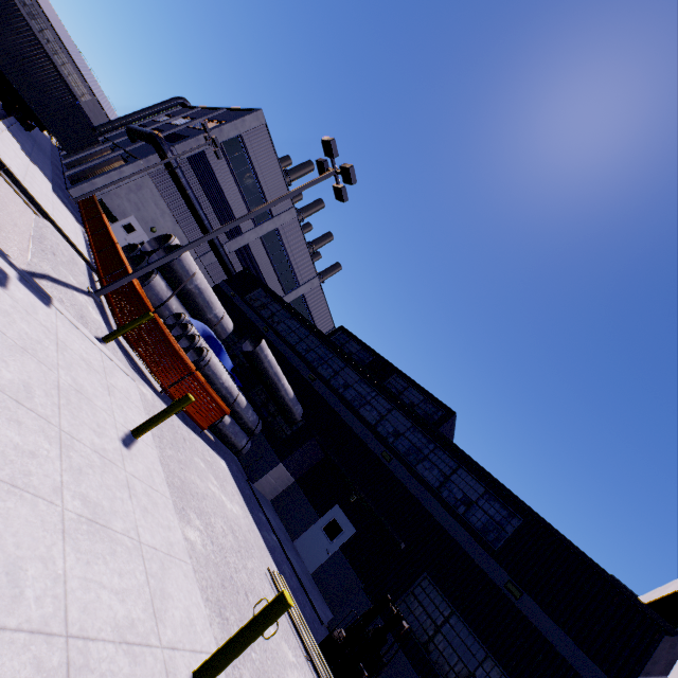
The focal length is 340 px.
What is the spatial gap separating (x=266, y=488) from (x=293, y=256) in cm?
2457

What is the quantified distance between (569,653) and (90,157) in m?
47.3

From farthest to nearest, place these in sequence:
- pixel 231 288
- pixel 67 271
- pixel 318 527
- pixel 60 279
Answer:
pixel 231 288, pixel 318 527, pixel 67 271, pixel 60 279

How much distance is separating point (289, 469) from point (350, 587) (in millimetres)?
5352

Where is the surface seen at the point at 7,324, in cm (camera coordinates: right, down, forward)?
(-467, -20, 479)

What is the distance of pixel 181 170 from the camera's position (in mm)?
24609

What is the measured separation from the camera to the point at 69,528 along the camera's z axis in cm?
340

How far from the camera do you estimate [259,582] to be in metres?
7.98

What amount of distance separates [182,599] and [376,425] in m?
12.2

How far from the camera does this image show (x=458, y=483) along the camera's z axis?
13312 mm

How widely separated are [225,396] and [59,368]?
30.8 feet

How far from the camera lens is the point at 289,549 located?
13.4m

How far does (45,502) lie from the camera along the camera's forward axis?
10.9 ft

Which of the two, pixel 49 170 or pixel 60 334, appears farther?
pixel 49 170

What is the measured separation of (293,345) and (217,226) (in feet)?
49.1

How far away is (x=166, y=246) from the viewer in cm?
1794

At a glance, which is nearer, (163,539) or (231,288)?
(163,539)

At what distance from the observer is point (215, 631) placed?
4.93 m

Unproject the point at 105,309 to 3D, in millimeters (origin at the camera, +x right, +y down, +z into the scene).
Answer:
(-7752, -967, 11250)

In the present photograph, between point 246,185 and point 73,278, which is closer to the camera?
point 73,278

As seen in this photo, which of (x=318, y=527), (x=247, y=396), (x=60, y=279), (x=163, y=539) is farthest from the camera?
(x=247, y=396)

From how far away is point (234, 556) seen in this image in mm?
7582

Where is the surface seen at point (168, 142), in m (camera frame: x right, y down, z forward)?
(-13.68, -15.81, 27.27)
